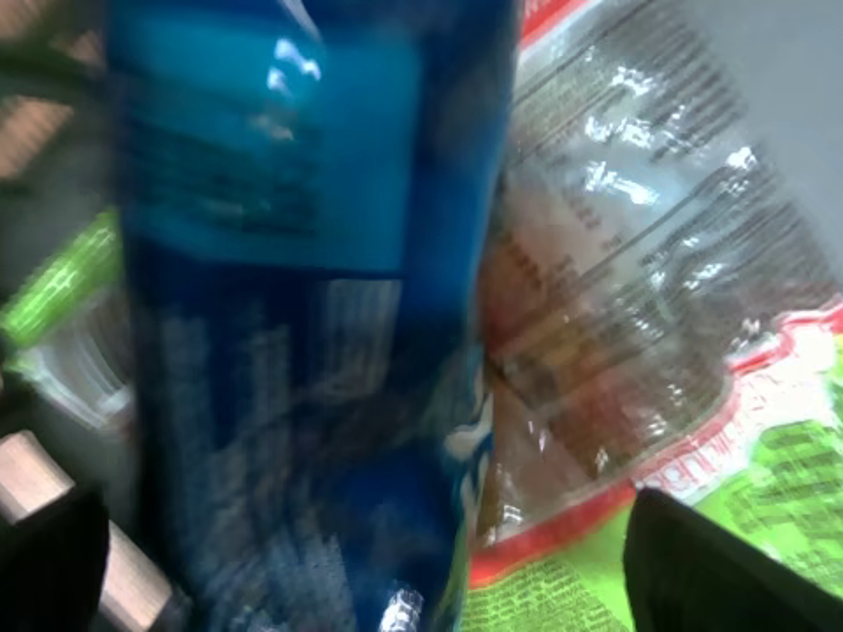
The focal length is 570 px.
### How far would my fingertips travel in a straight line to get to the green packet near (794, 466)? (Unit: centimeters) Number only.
8.1

